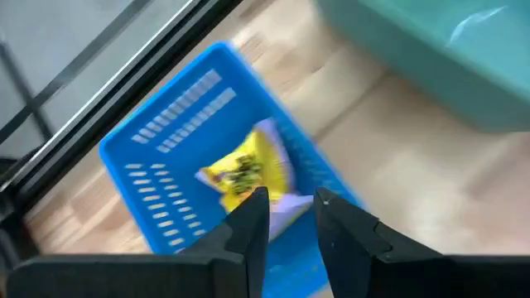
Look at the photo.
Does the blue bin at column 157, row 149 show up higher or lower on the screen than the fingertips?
In the frame, the blue bin at column 157, row 149 appears higher than the fingertips.
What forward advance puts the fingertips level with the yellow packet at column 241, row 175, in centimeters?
Roughly 7.2 centimeters ahead of the tips.
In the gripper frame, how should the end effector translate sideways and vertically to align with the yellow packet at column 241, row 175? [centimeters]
Go 2.8 centimeters left and 2.4 centimeters down.
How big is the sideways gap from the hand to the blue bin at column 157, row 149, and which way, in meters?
From here, 0.097 meters left.
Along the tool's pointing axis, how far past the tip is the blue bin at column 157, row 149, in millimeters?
102 millimeters in the pointing direction.
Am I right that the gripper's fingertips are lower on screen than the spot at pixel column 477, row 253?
No.
